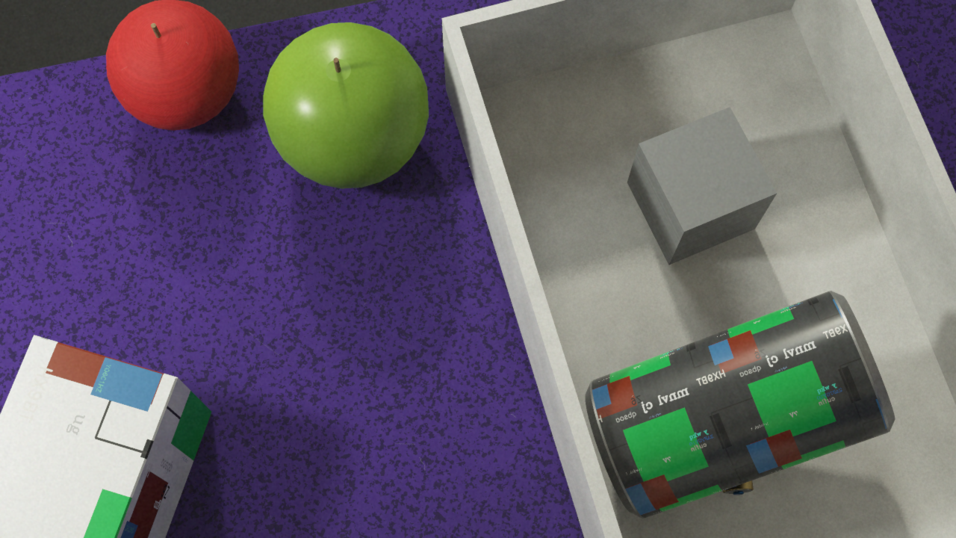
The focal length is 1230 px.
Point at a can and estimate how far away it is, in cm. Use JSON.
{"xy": [738, 406], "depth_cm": 52.0}
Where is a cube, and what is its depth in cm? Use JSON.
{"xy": [700, 185], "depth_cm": 58.5}
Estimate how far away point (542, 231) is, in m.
0.63
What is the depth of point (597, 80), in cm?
65.7
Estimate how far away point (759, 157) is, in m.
0.64
